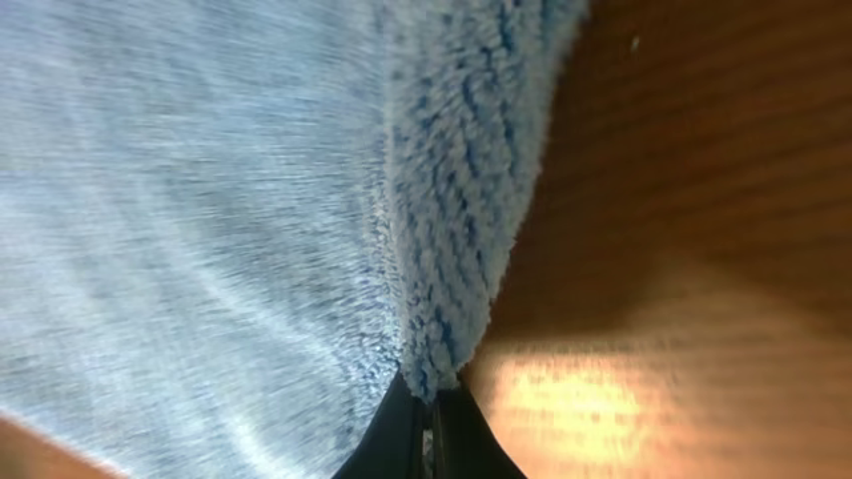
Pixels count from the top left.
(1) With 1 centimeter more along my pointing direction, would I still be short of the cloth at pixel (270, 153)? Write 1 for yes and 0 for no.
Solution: 1
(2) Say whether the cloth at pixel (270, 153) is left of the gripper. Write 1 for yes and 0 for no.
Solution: 1
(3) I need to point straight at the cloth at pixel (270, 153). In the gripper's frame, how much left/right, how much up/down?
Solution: left: 3.7 cm; up: 4.6 cm
